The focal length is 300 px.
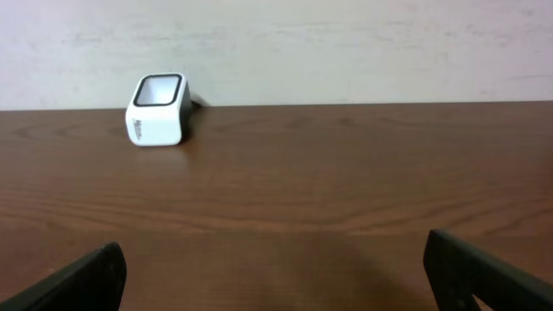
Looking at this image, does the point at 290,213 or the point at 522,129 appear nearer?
the point at 290,213

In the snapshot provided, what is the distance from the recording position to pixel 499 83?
1.899 ft

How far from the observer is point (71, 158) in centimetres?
46.4

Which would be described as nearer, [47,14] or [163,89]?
[163,89]

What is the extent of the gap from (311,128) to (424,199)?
22.4 centimetres

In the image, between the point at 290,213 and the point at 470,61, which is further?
the point at 470,61

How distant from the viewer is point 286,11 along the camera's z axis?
52.2 centimetres

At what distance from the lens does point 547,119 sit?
0.527m

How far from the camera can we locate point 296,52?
56.0cm

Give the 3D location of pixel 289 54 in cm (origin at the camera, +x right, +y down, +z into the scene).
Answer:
(2.4, -19.0, 56.1)

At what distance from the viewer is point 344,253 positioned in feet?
0.972

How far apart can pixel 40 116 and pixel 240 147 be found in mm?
459

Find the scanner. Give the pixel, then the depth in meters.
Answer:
[160,109], 0.463 meters

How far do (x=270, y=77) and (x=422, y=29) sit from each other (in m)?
0.285

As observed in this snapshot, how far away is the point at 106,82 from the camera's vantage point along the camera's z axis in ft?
1.977

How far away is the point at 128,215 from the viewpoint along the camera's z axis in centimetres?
35.2

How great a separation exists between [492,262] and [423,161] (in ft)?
1.280

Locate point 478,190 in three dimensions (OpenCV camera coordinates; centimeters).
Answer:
(24.9, 4.3, 37.2)
